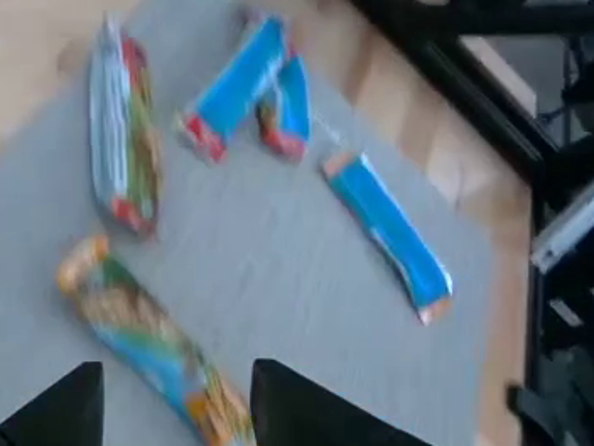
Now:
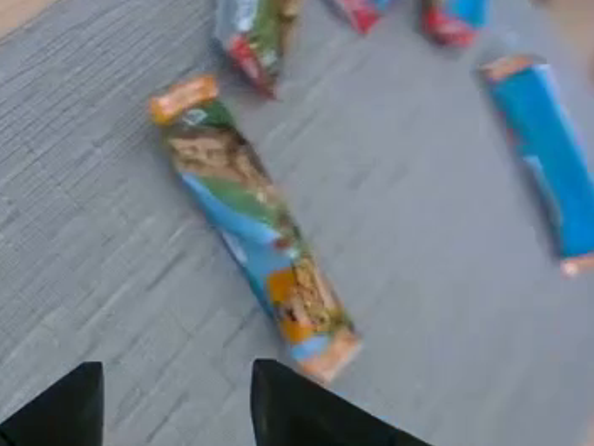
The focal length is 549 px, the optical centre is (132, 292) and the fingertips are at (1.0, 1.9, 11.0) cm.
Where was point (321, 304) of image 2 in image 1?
[234, 416]
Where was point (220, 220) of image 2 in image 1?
[136, 361]
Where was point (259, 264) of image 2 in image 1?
[177, 393]
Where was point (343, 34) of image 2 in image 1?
[201, 164]
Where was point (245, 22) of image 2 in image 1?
[120, 182]
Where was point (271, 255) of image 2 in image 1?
[185, 383]
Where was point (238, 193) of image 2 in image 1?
[145, 334]
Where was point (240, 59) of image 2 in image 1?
[123, 215]
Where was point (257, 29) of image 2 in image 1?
[131, 185]
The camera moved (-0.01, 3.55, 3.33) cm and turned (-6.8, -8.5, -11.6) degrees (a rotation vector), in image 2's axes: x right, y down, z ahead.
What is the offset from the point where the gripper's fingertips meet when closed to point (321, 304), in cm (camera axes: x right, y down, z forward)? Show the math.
In image 1: (234, 416)
Lens distortion: small
Corrected for the turn = (234, 416) rotated by (6.8, 8.5, 11.6) degrees = (296, 379)
Parallax in y = 379 − 304 = 75 px
Pixels from centre = 379 − 292 = 87 px
Depth = (focal length × move down − pixels from centre × move ahead) ÷ parallax = (549 × 3.55 − 87 × 3.33) ÷ 75 = (1948.95 − 289.71) ÷ 75 = 1659.24 ÷ 75 = 22.1 cm
Right of the camera = (x − centre x) × depth ÷ focal length = (321 − 132) × 22.1 ÷ 549 = 7.6 cm
Down from the camera = (y − centre y) × depth ÷ focal length = (304 − 292) × 22.1 ÷ 549 = 0.5 cm
Offset = (right, down, depth) − fingertips = (7.6, 0.5, 22.1) − (1.0, 1.9, 11.0) = (6.6, -1.4, 11.1) cm
Between the fingers? no
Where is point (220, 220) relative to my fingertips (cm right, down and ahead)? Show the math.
In image 1: (136, 361)
Lens distortion: small
Corrected for the turn = (136, 361) rotated by (6.8, 8.5, 11.6) degrees = (210, 304)
Parallax in y = 304 − 220 = 84 px
Pixels from centre = 304 − 292 = 12 px
Depth = (focal length × move down − pixels from centre × move ahead) ÷ parallax = (549 × 3.55 − 12 × 3.33) ÷ 84 = (1948.95 − 39.96) ÷ 84 = 1908.99 ÷ 84 = 22.7 cm
Right of the camera = (x − centre x) × depth ÷ focal length = (220 − 132) × 22.7 ÷ 549 = 3.6 cm
Down from the camera = (y − centre y) × depth ÷ focal length = (220 − 292) × 22.7 ÷ 549 = -3.0 cm
Offset = (right, down, depth) − fingertips = (3.6, -3.0, 22.7) − (1.0, 1.9, 11.0) = (2.6, -4.9, 11.7) cm
Between the fingers? no
